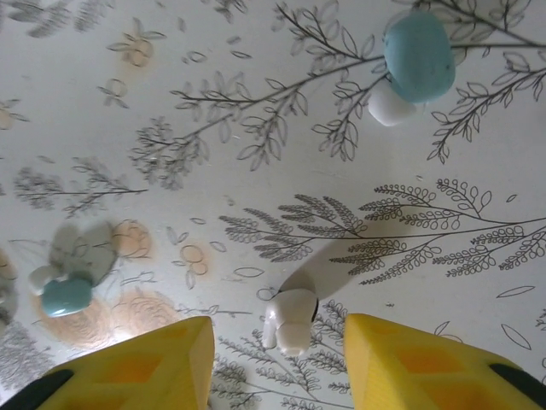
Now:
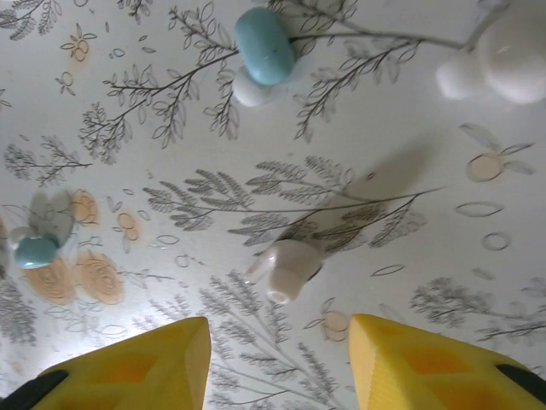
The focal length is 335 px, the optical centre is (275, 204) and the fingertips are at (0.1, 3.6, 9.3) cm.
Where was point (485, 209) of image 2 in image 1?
out of view
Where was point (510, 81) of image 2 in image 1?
out of view
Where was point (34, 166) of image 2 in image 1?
[61, 193]
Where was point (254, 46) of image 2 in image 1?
[416, 59]
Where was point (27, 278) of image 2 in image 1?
[44, 323]
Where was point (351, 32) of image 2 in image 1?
[514, 42]
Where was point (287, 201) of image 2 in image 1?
[408, 226]
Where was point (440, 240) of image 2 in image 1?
out of view
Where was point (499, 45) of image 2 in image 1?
out of view
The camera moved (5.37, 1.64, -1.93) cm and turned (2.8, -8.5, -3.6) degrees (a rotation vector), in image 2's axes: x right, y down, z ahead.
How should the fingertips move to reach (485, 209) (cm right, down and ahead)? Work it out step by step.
In image 1: out of view, so can't triangulate
Depth by eye ~ 9.7 cm
Right of the camera = (x - centre x) * depth / focal length = (485 - 275) * 9.7 / 335 = 6.1 cm
Down from the camera = (y - centre y) * depth / focal length = (209 - 204) * 9.7 / 335 = 0.1 cm
Offset = (right, down, depth) - fingertips = (6.1, 0.1, 9.7) - (0.1, 3.6, 9.3) = (6.0, -3.5, 0.4) cm
If I closed now, would that point be between the fingertips? no
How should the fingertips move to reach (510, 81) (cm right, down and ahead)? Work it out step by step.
In image 1: out of view, so can't triangulate
Depth by eye ~ 7.6 cm
Right of the camera = (x - centre x) * depth / focal length = (510 - 275) * 7.6 / 335 = 5.3 cm
Down from the camera = (y - centre y) * depth / focal length = (81 - 204) * 7.6 / 335 = -2.8 cm
Offset = (right, down, depth) - fingertips = (5.3, -2.8, 7.6) - (0.1, 3.6, 9.3) = (5.2, -6.4, -1.7) cm
If I closed now, would that point be between the fingertips? no
